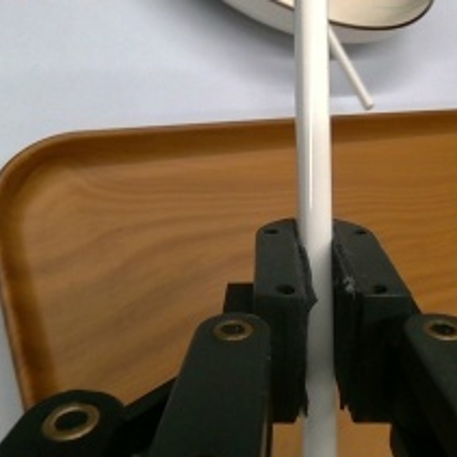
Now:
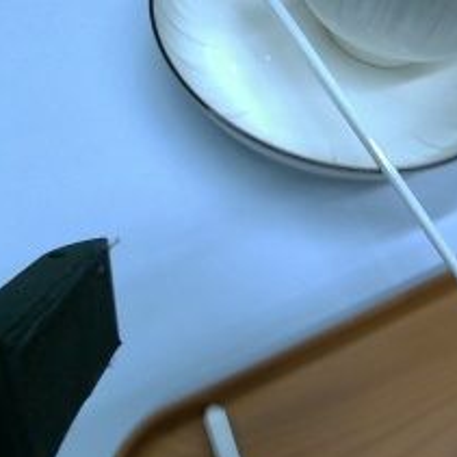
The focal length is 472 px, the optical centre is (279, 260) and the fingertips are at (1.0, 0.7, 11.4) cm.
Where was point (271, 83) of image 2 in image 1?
out of view
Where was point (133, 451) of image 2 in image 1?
[30, 162]
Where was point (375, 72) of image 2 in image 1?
out of view
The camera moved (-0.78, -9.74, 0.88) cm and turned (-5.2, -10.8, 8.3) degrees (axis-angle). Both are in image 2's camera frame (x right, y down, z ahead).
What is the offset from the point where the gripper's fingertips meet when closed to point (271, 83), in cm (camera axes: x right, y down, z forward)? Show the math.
In image 1: out of view, so can't triangulate
Estimated depth: about 22.9 cm
Right of the camera = (x - centre x) * depth / focal length = (271 - 279) * 22.9 / 472 = -0.4 cm
Down from the camera = (y - centre y) * depth / focal length = (83 - 260) * 22.9 / 472 = -8.6 cm
Offset = (right, down, depth) - fingertips = (-0.4, -8.6, 22.9) - (1.0, 0.7, 11.4) = (-1.4, -9.3, 11.5) cm
Would closing now pinch that exact spot? no
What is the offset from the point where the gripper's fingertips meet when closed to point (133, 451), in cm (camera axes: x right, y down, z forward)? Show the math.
In image 1: (30, 162)
Lens distortion: small
Corrected for the turn = (30, 162) rotated by (5.2, 10.8, -8.3) degrees = (117, 155)
Disparity in y = 155 - 451 = -296 px
Pixels from centre = 155 - 260 = -105 px
Depth = (focal length * move down - pixels from centre * move ahead) / disparity = (472 * (-9.74) - (-105) * 0.88) / (-296) = (-4597.28 - (-92.4)) / (-296) = -4504.88 / (-296) = 15.2 cm
Right of the camera = (x - centre x) * depth / focal length = (133 - 279) * 15.2 / 472 = -4.7 cm
Down from the camera = (y - centre y) * depth / focal length = (451 - 260) * 15.2 / 472 = 6.2 cm
Offset = (right, down, depth) - fingertips = (-4.7, 6.2, 15.2) - (1.0, 0.7, 11.4) = (-5.7, 5.5, 3.8) cm
Would closing now pinch that exact spot? no
